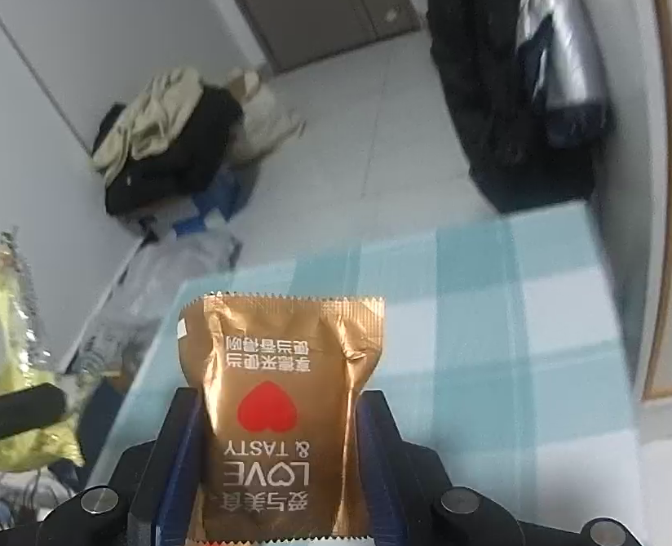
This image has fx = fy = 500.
**Which one's nearer, pixel (199, 24) or pixel (348, 139)?**
pixel (348, 139)

**Range to pixel (133, 15)? No need to be exact. Spell it out.**
one hundred sixty-two centimetres

**which is deeper pixel (288, 156) or pixel (655, 481)**
pixel (288, 156)

**Find the distance between pixel (620, 286) and the camera. No need to be exact. Spell it out.**
fifty-one centimetres

**How long would a straight line from pixel (199, 24) to pixel (288, 156) be? No need to be exact. Spell it out.**
ninety-five centimetres

